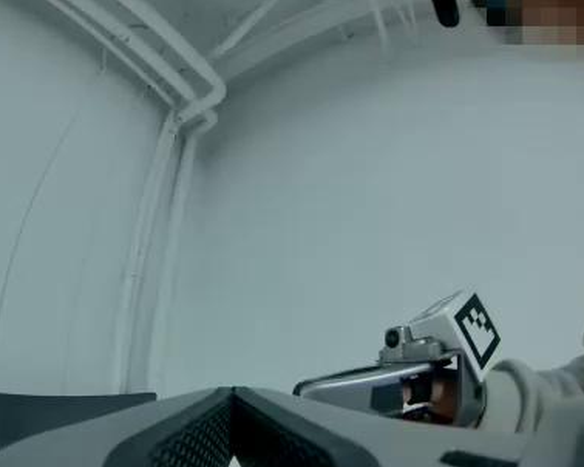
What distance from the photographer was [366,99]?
1.528 metres

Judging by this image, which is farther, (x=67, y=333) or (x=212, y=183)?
(x=212, y=183)

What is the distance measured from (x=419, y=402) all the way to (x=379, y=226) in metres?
1.002

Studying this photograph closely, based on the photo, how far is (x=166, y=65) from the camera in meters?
1.182

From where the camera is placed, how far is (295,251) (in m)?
1.178

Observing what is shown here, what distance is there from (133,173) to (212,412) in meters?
1.443

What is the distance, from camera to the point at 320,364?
0.892 meters

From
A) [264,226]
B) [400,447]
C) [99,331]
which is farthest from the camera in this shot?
[264,226]

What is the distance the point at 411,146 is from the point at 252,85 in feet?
5.313

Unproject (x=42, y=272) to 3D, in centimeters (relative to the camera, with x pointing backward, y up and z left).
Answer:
(-58.3, -11.4, 97.4)

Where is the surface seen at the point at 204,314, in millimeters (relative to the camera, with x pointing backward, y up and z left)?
(-1140, -436, 462)

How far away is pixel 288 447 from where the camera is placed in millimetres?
58

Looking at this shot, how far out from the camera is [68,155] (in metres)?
0.787

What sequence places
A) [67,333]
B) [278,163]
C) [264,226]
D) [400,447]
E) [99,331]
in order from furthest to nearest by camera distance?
[278,163] > [264,226] > [99,331] > [67,333] > [400,447]

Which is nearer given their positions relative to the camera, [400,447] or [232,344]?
[400,447]

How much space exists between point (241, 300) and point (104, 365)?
757 millimetres

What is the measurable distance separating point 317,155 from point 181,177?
2.876 ft

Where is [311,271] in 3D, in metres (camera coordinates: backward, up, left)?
(-1.104, -0.175, -0.093)

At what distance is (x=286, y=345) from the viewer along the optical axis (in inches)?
38.00

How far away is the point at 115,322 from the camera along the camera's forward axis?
834 millimetres

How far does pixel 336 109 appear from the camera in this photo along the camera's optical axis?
1.575 metres

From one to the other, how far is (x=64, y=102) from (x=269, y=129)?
1.314 metres

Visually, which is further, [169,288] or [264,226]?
[264,226]
